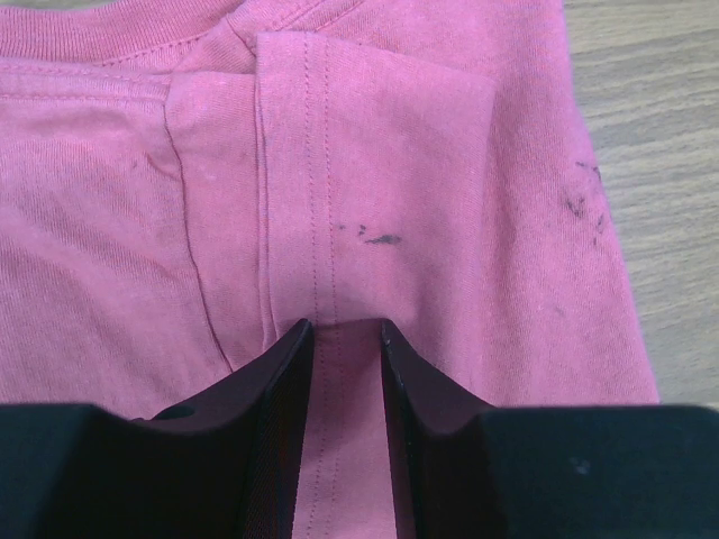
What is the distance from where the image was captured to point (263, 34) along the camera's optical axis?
0.127 meters

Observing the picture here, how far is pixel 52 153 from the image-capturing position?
0.127m

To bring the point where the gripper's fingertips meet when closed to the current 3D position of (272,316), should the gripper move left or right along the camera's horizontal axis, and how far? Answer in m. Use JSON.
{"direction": "left", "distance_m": 0.024}

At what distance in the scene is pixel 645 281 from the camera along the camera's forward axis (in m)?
0.162

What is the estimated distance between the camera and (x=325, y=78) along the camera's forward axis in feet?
0.437

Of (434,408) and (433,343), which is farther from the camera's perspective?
(433,343)

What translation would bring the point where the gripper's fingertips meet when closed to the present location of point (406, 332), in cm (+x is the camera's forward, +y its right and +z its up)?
(0.1, 2.1, -0.3)

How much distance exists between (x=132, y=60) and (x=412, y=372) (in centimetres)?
12.1

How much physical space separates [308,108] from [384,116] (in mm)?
24

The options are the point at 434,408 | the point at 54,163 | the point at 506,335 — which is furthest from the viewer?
the point at 506,335

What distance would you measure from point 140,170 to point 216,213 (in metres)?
0.026

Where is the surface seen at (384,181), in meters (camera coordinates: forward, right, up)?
(0.142, 0.007, 0.030)

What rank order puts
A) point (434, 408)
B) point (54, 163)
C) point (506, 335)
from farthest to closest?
1. point (506, 335)
2. point (54, 163)
3. point (434, 408)

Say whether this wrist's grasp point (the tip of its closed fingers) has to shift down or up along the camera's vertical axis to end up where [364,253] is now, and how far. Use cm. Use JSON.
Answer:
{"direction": "up", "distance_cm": 2.4}

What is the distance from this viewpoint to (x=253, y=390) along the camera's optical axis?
0.088 m

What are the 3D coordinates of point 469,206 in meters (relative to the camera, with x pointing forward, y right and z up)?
(0.146, 0.035, 0.023)

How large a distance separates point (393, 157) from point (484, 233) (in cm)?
4.0

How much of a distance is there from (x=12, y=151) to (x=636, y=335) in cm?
21.2

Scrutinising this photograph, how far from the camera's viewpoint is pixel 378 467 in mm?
157

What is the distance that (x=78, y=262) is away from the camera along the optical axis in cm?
13.4

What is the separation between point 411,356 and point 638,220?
10.9 cm

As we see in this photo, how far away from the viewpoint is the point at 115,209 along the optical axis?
0.133m

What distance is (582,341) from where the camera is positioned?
0.514 feet

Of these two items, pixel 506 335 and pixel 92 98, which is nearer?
pixel 92 98

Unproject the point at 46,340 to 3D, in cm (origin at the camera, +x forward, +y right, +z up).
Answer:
(13.6, -9.9, -2.0)

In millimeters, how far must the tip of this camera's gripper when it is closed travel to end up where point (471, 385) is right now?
50
